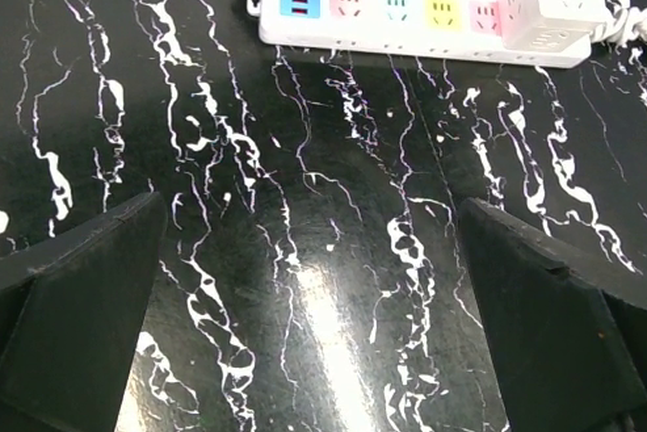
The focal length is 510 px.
Suppose the strip and the white cube adapter swapped positions. From the camera's view, which side of the strip would the white cube adapter sit on, right or left?
left
From the camera's view, does putting your hand on the right side of the strip and pushing move the strip toward the white cube adapter?
no
